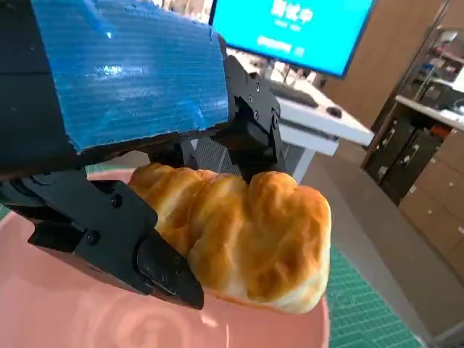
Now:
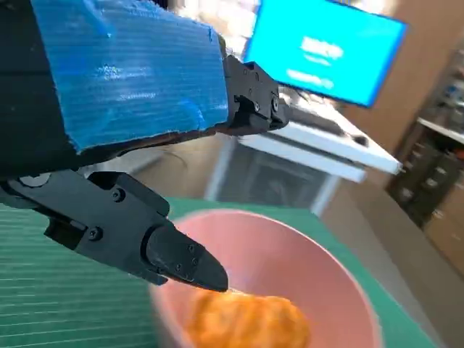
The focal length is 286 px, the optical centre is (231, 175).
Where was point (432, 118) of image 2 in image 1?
[408, 95]
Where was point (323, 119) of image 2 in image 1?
[297, 91]
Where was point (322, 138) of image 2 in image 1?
[293, 109]
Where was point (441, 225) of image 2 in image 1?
[414, 199]
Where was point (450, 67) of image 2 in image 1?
[426, 44]
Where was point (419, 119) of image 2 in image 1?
[397, 97]
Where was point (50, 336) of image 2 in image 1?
out of view
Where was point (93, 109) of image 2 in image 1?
on the gripper
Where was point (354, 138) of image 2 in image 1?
[328, 109]
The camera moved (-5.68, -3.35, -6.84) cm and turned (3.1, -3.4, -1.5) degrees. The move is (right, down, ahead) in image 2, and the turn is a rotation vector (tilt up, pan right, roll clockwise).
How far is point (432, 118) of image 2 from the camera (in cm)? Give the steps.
Same point in image 1: (408, 95)
Lens distortion: small
With the camera's turn undone = (408, 95) rotated by (-3.1, 3.4, 1.5) degrees = (432, 114)
Shift in y = 114 − 118 = -4 px, too small to triangulate
Depth ≈ 280.7 cm
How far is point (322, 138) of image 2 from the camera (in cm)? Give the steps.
Same point in image 1: (293, 109)
Lens distortion: small
With the camera's turn undone = (293, 109) rotated by (-3.1, 3.4, 1.5) degrees = (312, 126)
Shift in y = 126 − 138 = -12 px
Pixels from centre = 126 − 175 = -49 px
Depth = (focal length × move down − pixels from centre × move ahead) ÷ shift = (286 × (-3.35) − (-49) × (-6.84)) ÷ (-12) = (-958.1 − 335.16) ÷ (-12) = -1293.26 ÷ (-12) = 107.8 cm
